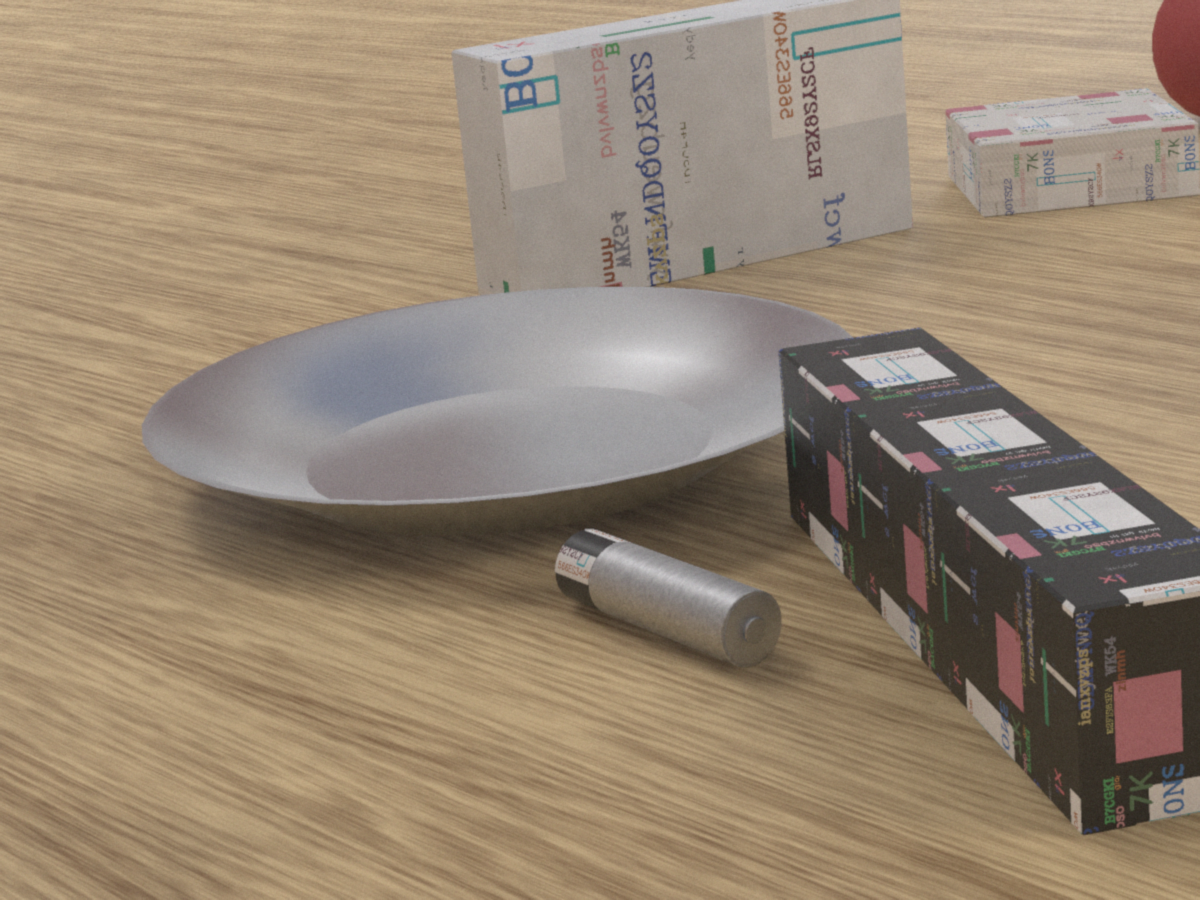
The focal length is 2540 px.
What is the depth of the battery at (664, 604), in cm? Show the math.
Physical span ≈ 1.8 cm
Edges: (654, 631), (682, 562)
Span in the image = √((682 - 654)² + (631 - 562)²) = 74 px
Depth = focal length · physical span / span in the image = 2540 · 1.8 / 74 = 61.8 cm
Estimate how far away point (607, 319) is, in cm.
82.1
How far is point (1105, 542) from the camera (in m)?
0.507
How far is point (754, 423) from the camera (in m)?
0.729
